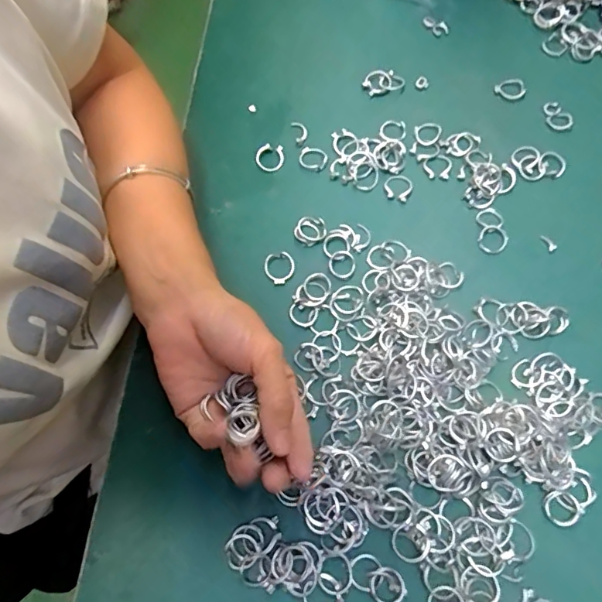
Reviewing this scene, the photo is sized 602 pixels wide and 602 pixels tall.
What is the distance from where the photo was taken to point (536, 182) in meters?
0.397

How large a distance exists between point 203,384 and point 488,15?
44.0cm

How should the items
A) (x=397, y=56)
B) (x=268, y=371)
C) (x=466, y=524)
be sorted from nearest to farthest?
(x=268, y=371)
(x=466, y=524)
(x=397, y=56)

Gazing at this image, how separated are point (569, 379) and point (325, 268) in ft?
0.593

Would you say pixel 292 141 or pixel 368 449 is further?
pixel 292 141

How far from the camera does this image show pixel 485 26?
463 mm

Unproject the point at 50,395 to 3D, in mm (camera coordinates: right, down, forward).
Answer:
(-129, 49, 253)

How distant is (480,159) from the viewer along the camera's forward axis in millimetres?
403

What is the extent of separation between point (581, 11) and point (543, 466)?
0.420 m

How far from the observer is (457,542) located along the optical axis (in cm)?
29.2

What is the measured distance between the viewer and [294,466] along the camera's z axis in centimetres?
24.9

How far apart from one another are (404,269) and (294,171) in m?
0.122

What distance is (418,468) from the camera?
0.304m

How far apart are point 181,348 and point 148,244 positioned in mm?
70

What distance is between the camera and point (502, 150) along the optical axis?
15.99 inches

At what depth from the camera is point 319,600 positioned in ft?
0.924

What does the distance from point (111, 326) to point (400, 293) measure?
198mm

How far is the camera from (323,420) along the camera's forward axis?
320 millimetres

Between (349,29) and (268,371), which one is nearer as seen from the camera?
(268,371)

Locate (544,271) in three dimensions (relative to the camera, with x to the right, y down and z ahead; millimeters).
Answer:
(180, -21, 365)

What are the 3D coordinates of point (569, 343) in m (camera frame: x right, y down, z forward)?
(0.187, 0.030, 0.343)

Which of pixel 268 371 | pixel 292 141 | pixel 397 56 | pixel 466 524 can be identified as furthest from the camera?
pixel 397 56
